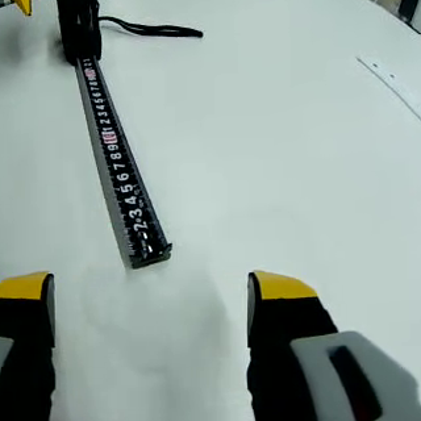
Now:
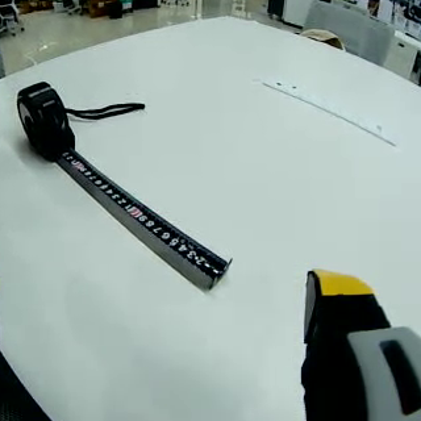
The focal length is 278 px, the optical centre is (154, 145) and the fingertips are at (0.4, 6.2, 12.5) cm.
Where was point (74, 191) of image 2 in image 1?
[73, 99]
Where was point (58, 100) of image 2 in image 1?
[92, 1]
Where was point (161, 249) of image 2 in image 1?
[108, 190]
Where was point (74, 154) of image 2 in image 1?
[94, 62]
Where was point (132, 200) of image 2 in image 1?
[116, 123]
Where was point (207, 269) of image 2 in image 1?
[140, 243]
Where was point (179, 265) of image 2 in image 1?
[115, 220]
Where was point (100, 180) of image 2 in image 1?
[100, 93]
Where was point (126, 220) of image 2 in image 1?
[96, 143]
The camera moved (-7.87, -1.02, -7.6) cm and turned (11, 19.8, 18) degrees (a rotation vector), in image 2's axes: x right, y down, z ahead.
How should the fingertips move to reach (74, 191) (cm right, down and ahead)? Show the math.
Same point in image 1: (73, 99)
Lens distortion: small
Corrected for the turn = (73, 99) rotated by (-11, -19.8, -18) degrees = (-50, 198)
Disparity in x = -50 - 74 = -124 px
Pixels from centre = -50 - 154 = -204 px
Depth = (focal length · move right - pixels from centre · move ahead) / disparity = (278 · (-7.87) - (-204) · (-7.6)) / (-124) = (-2187.86 - 1550.4) / (-124) = -3738.26 / (-124) = 30.1 cm
Right of the camera ≈ -9.0 cm
Down from the camera ≈ 5.2 cm
Offset = (right, down, depth) - fingertips = (-9.0, 5.2, 30.1) - (0.4, 6.2, 12.5) = (-9.4, -1.0, 17.6) cm
If I closed now, would that point be between the fingertips? no
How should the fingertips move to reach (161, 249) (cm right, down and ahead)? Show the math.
Same point in image 1: (108, 190)
Lens distortion: small
Corrected for the turn = (108, 190) rotated by (-11, -19.8, -18) degrees = (24, 288)
Disparity in x = 24 - 161 = -137 px
Pixels from centre = 24 - 154 = -130 px
Depth = (focal length · move right - pixels from centre · move ahead) / disparity = (278 · (-7.87) - (-130) · (-7.6)) / (-137) = (-2187.86 - 988) / (-137) = -3175.86 / (-137) = 23.2 cm
Right of the camera ≈ 0.6 cm
Down from the camera ≈ 9.1 cm
Offset = (right, down, depth) - fingertips = (0.6, 9.1, 23.2) - (0.4, 6.2, 12.5) = (0.2, 2.9, 10.7) cm
If I closed now, would that point be between the fingertips? no
